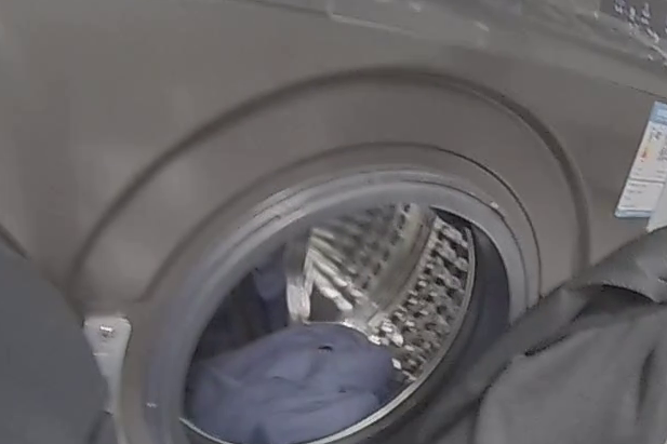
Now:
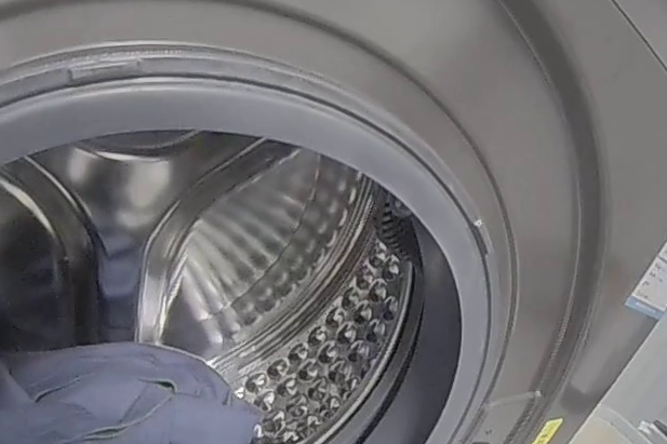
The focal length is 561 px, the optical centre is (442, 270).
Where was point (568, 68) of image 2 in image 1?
[517, 107]
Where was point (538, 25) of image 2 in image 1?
[490, 95]
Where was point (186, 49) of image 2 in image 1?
[317, 186]
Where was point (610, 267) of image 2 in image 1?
[597, 195]
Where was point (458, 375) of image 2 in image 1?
[512, 290]
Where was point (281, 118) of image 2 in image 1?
[371, 200]
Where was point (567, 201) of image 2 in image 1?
[546, 173]
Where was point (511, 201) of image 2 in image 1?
[509, 186]
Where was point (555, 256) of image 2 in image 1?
[550, 205]
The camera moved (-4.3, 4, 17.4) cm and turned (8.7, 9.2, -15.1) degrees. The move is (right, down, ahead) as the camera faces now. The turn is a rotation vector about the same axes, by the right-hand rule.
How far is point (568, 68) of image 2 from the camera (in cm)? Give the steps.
Same point in image 1: (517, 107)
Lens distortion: too large to triangulate
Depth ≈ 22.7 cm
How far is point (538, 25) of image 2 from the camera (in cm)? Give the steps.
Same point in image 1: (490, 95)
Lens distortion: too large to triangulate
Depth ≈ 20.8 cm
